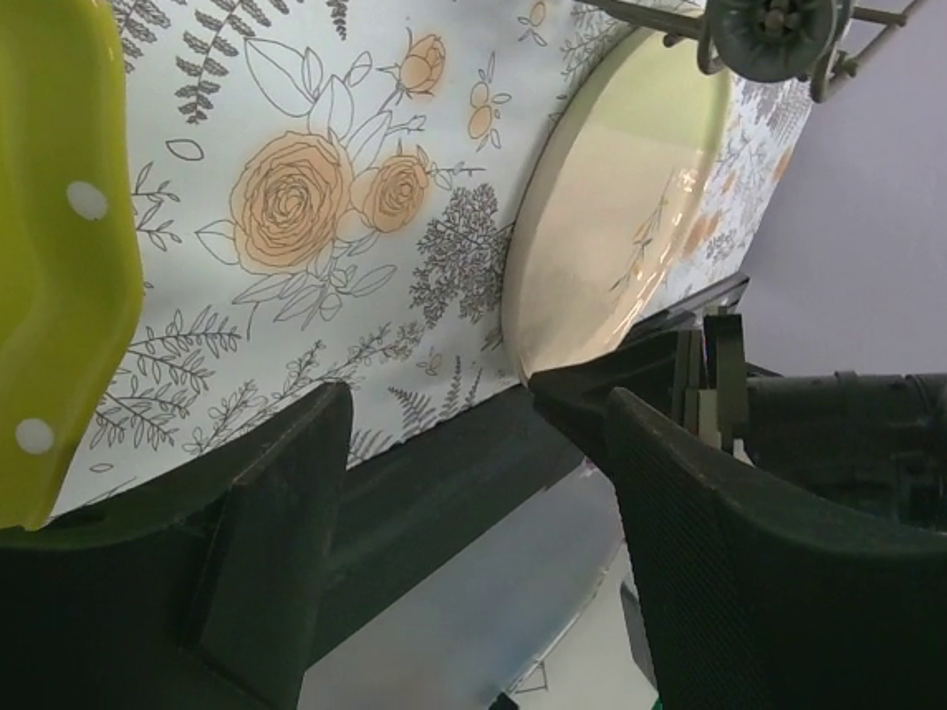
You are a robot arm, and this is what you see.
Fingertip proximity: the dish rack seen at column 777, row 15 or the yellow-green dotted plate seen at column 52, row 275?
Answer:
The yellow-green dotted plate.
